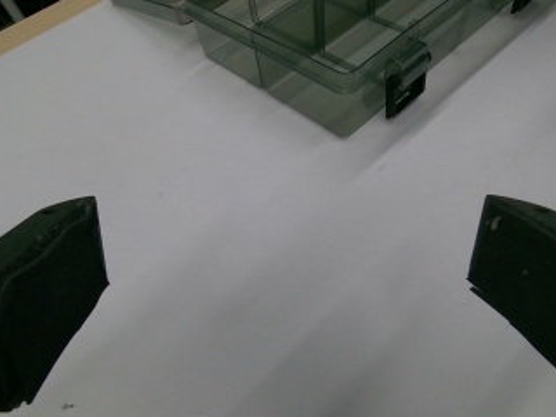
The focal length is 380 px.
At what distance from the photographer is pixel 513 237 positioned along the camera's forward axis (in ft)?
0.266

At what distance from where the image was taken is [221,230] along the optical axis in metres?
0.177

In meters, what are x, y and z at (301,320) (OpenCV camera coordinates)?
(0.009, 0.044, 0.149)

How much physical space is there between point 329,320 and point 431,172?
0.087 m

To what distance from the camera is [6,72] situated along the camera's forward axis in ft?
0.927

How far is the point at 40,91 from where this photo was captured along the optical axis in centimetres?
26.1

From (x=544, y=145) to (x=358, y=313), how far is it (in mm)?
123

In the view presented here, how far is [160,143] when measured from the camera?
0.215 meters

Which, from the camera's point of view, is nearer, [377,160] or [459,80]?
[377,160]

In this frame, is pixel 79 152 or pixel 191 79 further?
pixel 191 79

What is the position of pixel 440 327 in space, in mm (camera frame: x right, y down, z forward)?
(60, 44, 141)

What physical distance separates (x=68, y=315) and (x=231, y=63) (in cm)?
19.6

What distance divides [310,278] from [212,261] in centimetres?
4.4

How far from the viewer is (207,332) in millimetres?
150

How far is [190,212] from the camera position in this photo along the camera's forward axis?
7.26 inches

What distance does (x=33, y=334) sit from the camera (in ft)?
0.209

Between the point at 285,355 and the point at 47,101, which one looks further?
the point at 47,101

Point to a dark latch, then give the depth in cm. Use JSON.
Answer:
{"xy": [403, 80], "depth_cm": 18.1}
